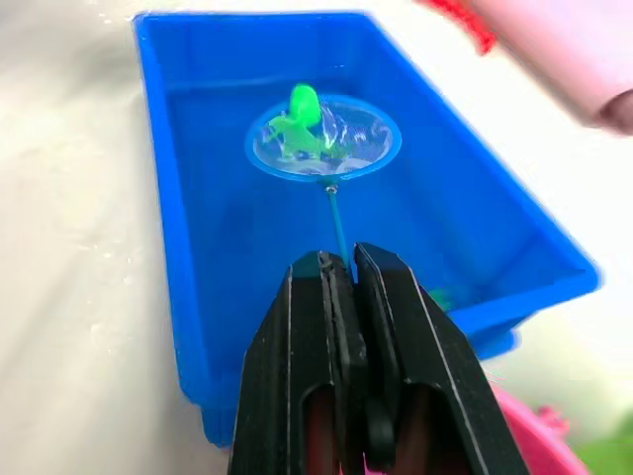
(1) What's the distance to the spot at (297, 173) from the camera position (cm)? Answer in a sentence.
Solution: The depth is 18.3 cm.
(2) What's the distance to the green fish seen at (299, 119) from the camera position (cm)? Answer in a sentence.
Solution: The depth is 19.8 cm.
(3) What's the distance to the spot at (177, 198) from the camera position (cm)? Answer in a sentence.
Solution: The depth is 18.9 cm.
(4) What's the distance to the spot at (135, 423) from the camera position (cm)? Answer in a sentence.
Solution: The depth is 19.6 cm.
(5) What's the distance to the spot at (462, 154) from the camera position (cm)? Answer in a sentence.
Solution: The depth is 24.3 cm.
(6) What's the distance to the spot at (86, 104) from the camera position (cm)? Answer in a sentence.
Solution: The depth is 33.9 cm.
(7) Tell me the distance from the viewpoint to the spot at (540, 294). Report lengths in cm. Tell me briefly.
Solution: Approximately 17.6 cm.
(8) distance camera the spot at (154, 71)
Report lengths in cm. Tell me briefly.
Solution: 25.4 cm, roughly.
